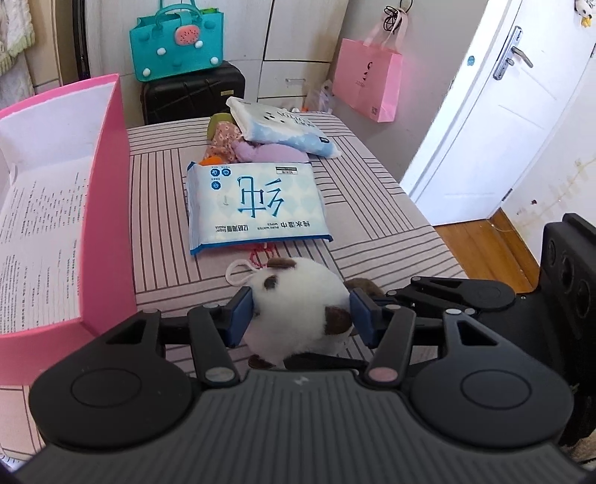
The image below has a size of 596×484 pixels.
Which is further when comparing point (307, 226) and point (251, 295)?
point (307, 226)

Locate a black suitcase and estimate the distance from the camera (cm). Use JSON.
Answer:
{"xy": [194, 93], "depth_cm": 76.5}

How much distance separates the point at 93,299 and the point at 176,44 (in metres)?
0.84

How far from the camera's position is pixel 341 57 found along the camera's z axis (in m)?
0.93

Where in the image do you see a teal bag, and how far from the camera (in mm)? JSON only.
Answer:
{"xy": [177, 41], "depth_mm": 623}

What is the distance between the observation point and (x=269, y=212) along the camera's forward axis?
0.783ft

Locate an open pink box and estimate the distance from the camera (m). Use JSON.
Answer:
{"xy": [104, 186], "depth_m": 0.162}

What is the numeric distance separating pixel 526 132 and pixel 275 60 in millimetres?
1181

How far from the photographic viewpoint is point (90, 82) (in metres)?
0.21

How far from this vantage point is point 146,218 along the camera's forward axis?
0.25 metres

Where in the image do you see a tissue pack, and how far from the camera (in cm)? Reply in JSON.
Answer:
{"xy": [283, 127], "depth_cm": 32.6}

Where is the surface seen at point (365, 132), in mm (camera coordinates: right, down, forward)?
(264, -391, 1045)

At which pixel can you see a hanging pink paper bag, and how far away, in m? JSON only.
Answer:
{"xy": [367, 86], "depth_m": 0.872}

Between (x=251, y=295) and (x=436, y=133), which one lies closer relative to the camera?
(x=251, y=295)

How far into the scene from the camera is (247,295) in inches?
5.41

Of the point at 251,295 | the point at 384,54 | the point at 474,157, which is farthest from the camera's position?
the point at 474,157

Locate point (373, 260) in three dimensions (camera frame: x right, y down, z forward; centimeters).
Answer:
(7.6, 3.1, 28.0)

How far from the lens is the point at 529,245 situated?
4.068 feet

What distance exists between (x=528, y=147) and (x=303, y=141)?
1.36 meters

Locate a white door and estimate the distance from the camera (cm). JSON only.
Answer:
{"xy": [495, 112], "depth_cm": 76.0}

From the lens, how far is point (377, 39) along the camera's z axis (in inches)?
31.57

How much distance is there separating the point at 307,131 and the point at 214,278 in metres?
0.23

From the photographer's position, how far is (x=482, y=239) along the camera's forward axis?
1.36 m
